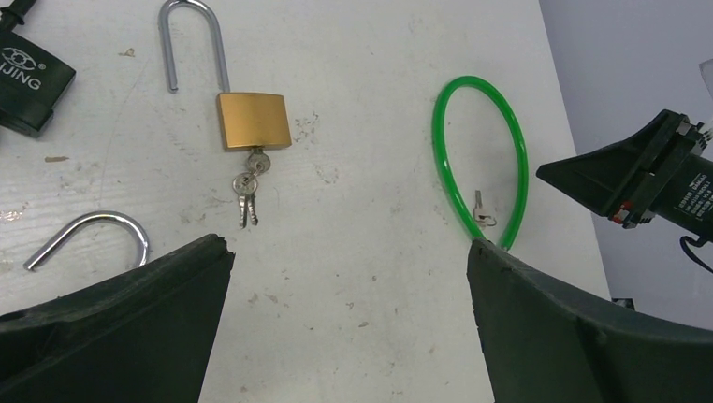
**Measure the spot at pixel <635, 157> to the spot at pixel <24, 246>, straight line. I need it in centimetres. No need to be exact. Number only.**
46

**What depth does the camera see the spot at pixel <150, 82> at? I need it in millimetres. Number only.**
302

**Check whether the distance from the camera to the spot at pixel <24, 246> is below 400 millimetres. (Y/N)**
Y.

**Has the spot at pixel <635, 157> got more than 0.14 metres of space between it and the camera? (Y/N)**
Y.

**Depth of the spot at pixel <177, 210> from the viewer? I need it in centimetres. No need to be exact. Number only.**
30

